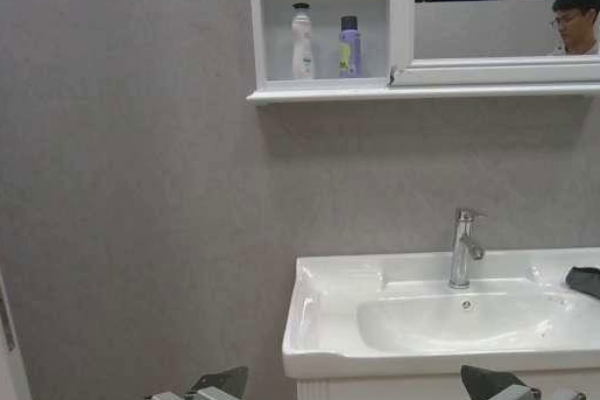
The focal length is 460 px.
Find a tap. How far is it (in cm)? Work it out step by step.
Location: (465, 245)
Endpoints: (465, 288), (471, 210)
Apparent size = √((471 − 465)² + (288 − 210)²) = 78 px
True size ≈ 19.2 cm
Depth = focal length × true size ÷ apparent size = 460 × 19.2 ÷ 78 = 113.2 cm
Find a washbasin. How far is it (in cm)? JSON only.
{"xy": [367, 315], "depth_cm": 103.6}
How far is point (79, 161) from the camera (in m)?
1.088
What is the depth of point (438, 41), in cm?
95.0
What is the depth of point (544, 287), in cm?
110.5
